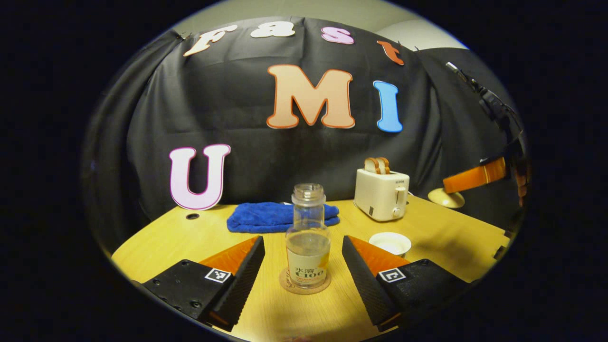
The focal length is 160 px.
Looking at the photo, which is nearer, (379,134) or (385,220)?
(385,220)

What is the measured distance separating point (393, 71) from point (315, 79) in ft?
1.564

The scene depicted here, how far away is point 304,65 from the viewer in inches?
18.77

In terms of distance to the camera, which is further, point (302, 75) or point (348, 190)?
point (348, 190)

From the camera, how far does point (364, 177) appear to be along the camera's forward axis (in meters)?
0.474

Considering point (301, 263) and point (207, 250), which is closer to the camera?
point (301, 263)

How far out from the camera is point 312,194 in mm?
155

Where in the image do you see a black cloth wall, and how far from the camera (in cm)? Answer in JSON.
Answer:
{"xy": [237, 119], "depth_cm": 48.5}

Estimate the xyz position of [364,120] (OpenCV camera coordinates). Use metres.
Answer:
(0.245, -0.247, 0.557)

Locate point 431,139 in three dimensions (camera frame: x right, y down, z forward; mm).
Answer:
(624, -187, 539)

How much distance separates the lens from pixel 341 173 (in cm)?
59.6

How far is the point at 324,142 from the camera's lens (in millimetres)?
551

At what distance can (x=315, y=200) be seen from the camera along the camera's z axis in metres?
0.152

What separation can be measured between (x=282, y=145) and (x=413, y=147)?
23.83 inches

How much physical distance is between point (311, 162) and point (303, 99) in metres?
0.272

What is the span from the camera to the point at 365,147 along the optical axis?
1.911 feet

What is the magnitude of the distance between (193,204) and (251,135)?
1.261 feet

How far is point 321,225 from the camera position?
0.163 m

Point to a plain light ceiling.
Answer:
(342,9)

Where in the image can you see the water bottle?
(308, 237)
